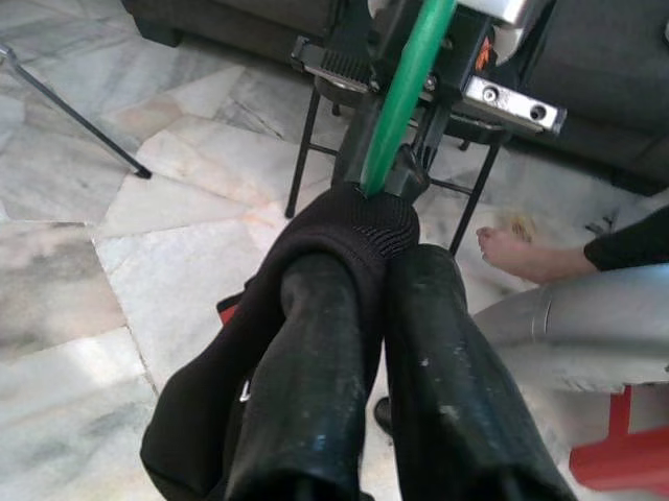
Taking 500 millimeters as the threshold, is the spot at pixel <116, 129> beyond it from the camera? Return a boolean.
True
distance from the spot at pixel <216, 133> to the spot at pixel <614, 205> in mm?
1130 millimeters
Answer this for the image: the spot at pixel <77, 219> closer to the camera than the spot at pixel <216, 133>? Return a boolean.
True
how far away is the spot at pixel <340, 303> from the camera in this shot
(Unit: mm)
74 millimeters
Along the viewing direction, how far away is the spot at pixel <614, 205> in mm?
1183 millimeters
Depth ordering question: the spot at pixel <278, 80> in front of the spot at pixel <134, 173> relative to the camera? Return a boolean.
False
